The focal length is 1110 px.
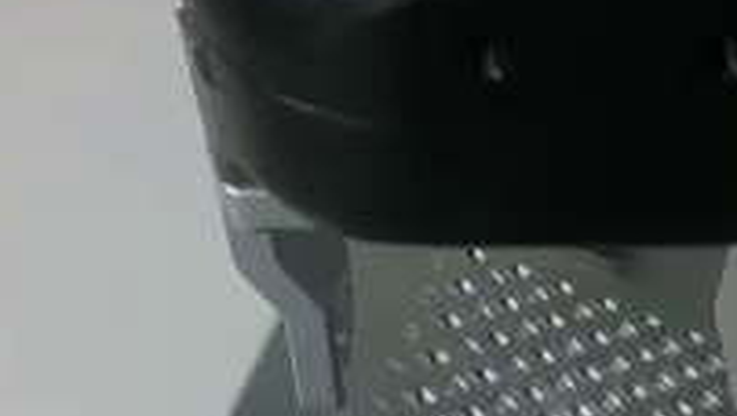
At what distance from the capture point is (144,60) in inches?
20.26

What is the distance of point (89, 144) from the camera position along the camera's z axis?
18.67 inches

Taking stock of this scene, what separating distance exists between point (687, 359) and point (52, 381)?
249 mm

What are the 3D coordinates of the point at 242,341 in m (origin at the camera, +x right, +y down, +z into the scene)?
(-0.047, 0.050, 0.415)

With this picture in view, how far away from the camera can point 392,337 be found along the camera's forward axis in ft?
1.400

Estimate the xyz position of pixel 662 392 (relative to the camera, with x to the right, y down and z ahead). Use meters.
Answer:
(0.118, 0.074, 0.435)

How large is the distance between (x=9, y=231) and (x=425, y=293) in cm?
16.0

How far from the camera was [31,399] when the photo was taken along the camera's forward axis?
1.251ft

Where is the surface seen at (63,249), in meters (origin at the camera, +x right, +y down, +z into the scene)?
(-0.115, 0.017, 0.431)

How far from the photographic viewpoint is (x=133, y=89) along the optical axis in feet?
1.644

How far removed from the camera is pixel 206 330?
16.36 inches

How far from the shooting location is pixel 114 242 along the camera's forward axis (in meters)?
0.439

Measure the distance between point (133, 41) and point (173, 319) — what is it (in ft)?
0.525

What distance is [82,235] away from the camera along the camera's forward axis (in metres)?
0.439

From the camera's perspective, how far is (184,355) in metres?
0.406
